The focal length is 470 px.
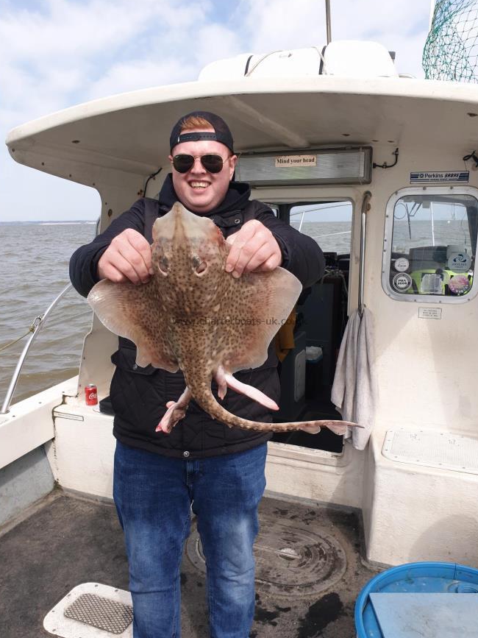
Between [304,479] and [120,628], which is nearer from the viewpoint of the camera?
[120,628]

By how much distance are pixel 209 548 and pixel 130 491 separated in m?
0.54

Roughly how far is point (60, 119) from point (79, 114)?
174 mm

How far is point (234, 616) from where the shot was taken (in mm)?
2521

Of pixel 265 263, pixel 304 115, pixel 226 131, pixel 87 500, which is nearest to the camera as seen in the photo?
pixel 265 263

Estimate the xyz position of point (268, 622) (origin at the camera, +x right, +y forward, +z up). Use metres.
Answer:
(0.21, 3.32, -2.15)

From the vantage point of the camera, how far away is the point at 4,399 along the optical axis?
14.0ft

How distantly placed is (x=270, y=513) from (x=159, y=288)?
3462 millimetres

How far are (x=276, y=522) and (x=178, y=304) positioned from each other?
11.0ft

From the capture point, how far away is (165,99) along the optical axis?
8.99 ft

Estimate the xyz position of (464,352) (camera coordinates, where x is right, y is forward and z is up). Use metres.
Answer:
(1.97, 4.09, -0.30)

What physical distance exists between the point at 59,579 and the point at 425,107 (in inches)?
169

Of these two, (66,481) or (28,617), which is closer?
(28,617)

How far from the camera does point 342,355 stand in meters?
4.33

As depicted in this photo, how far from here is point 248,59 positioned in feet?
12.9

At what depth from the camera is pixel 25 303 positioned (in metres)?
13.2

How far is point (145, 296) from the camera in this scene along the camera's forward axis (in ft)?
6.20

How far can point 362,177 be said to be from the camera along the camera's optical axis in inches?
156

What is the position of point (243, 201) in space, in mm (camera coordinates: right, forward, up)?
(20, 2312, 578)

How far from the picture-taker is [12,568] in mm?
3796

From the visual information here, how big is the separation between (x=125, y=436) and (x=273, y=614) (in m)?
2.00

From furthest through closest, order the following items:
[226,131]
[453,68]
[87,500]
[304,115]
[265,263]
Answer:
[87,500], [453,68], [304,115], [226,131], [265,263]

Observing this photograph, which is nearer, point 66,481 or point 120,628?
point 120,628
